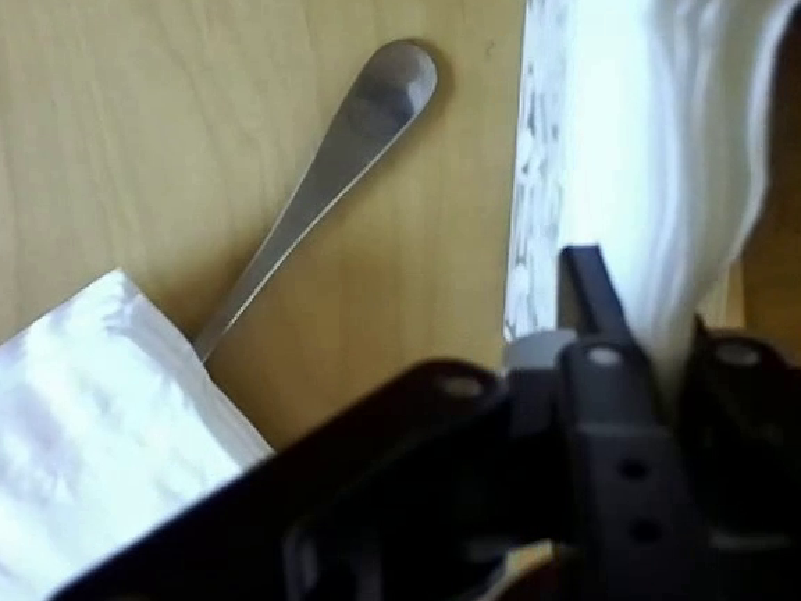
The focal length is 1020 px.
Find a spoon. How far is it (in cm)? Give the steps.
Location: (394, 85)
Endpoints: (250, 304), (421, 47)
Size in pixels = √((421 − 250)² + (304 − 47)²) = 309 px
Actual size ≈ 10.8 cm
Distance from the camera = focal length × actual size ÷ size in pixels = 1020 × 10.8 ÷ 309 = 35.7 cm
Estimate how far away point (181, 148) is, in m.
0.350
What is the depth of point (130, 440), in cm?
33.8
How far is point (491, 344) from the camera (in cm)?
35.8
